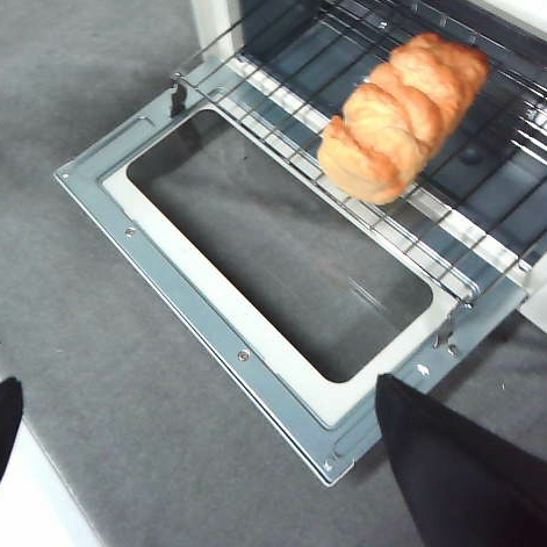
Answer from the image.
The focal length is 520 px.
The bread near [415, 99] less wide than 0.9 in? no
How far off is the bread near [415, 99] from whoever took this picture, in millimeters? 282 mm
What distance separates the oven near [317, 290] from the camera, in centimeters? 37.7 cm
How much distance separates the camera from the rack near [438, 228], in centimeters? 33.9 cm
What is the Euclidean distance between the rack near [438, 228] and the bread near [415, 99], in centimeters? 9.4 cm
